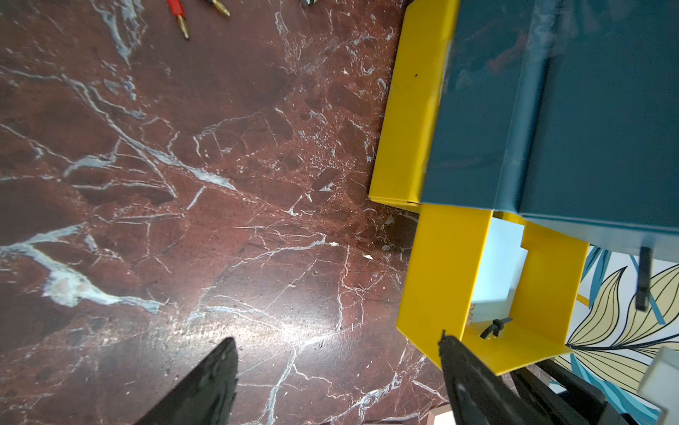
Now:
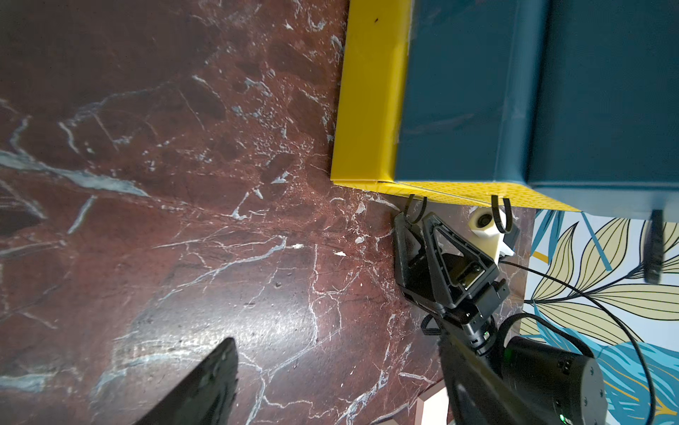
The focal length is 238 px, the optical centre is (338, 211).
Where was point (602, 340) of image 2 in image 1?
[649, 402]
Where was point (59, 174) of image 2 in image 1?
[188, 170]
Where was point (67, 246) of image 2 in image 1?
[185, 218]
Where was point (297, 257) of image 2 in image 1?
[332, 253]
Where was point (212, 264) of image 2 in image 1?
[270, 246]
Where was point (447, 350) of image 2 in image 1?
on the gripper
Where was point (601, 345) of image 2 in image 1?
[648, 407]
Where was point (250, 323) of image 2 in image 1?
[291, 299]
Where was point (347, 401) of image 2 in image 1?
[361, 391]
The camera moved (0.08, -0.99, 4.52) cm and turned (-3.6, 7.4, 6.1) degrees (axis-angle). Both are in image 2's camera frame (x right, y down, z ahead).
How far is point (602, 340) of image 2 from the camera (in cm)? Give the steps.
Match in image 1: (649, 402)
Lens distortion: small, but non-square pixels can throw off triangulation
Depth ~ 55.4 cm
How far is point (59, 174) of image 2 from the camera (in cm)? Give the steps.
Match in image 1: (188, 170)
Lens distortion: small
Without the rotation = (188, 170) rotated by (3.6, -7.4, -6.1) degrees = (134, 169)
Disparity in x = 134 - 59 = 75 px
Pixels from centre = 134 - 338 = -204 px
Depth = (focal length * move right - pixels from centre * move ahead) / disparity = (238 * 0.08 - (-204) * 4.52) / 75 = (19.04 - (-922.08)) / 75 = 941.12 / 75 = 12.5 cm
